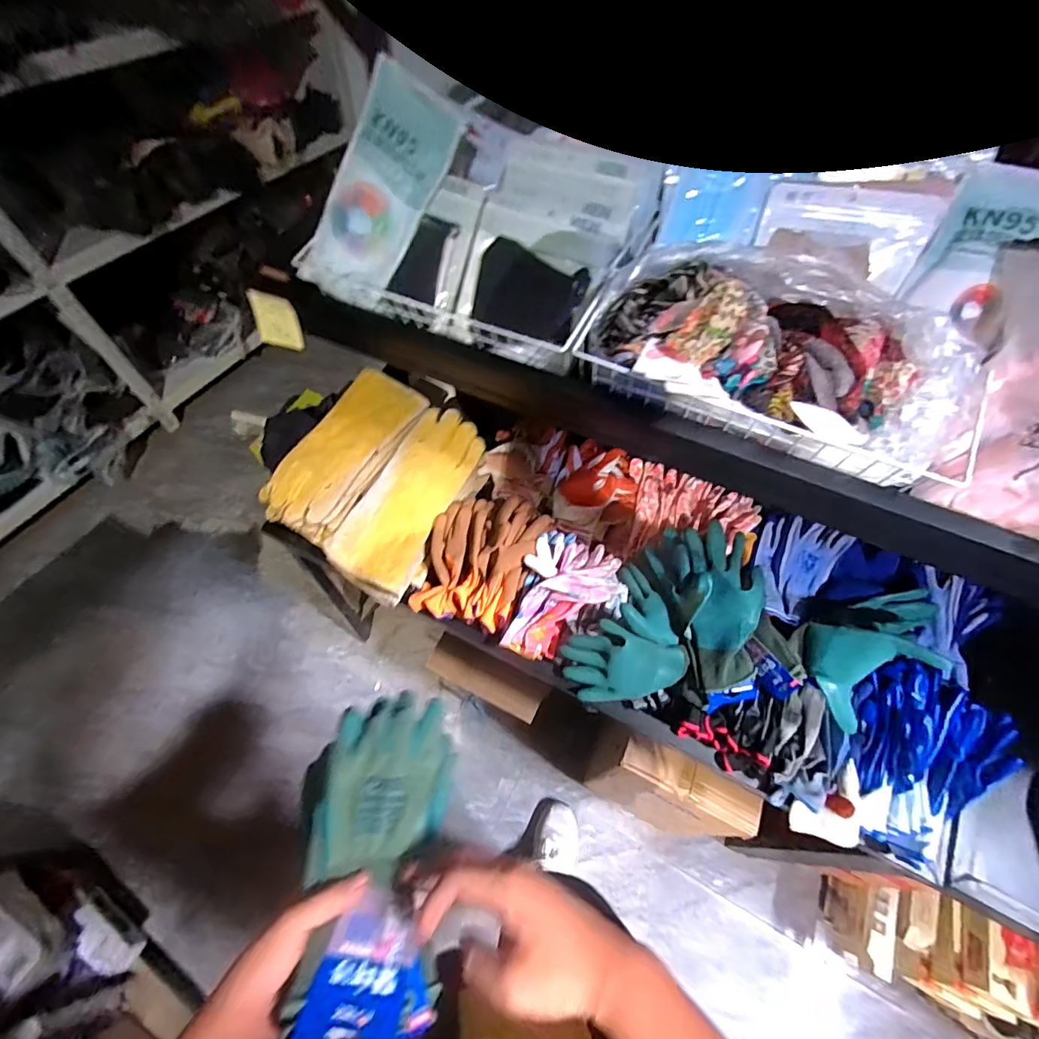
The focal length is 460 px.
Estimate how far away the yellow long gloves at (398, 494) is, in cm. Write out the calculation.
Edge pixels: (473, 423), (353, 582)
Real size ≈ 35.9 cm
Size in pixels = sqrt((473 - 353)^2 + (582 - 423)^2) = 199 px
Distance from the camera = focal length * real size / size in pixels = 460 * 35.9 / 199 = 83.0 cm
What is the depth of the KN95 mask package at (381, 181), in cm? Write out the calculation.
Edge pixels: (424, 86), (344, 301)
Real size ≈ 29.8 cm
Size in pixels = sqrt((424 - 344)^2 + (301 - 86)^2) = 229 px
Distance from the camera = focal length * real size / size in pixels = 460 * 29.8 / 229 = 59.9 cm
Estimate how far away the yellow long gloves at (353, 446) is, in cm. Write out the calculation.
Edge pixels: (397, 381), (285, 525)
Real size ≈ 33.8 cm
Size in pixels = sqrt((397 - 285)^2 + (525 - 381)^2) = 182 px
Distance from the camera = focal length * real size / size in pixels = 460 * 33.8 / 182 = 85.4 cm
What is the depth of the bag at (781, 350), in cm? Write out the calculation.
Edge pixels: (608, 291), (975, 420)
Real size ≈ 41.6 cm
Size in pixels = sqrt((975 - 608)^2 + (420 - 291)^2) = 389 px
Distance from the camera = focal length * real size / size in pixels = 460 * 41.6 / 389 = 49.2 cm
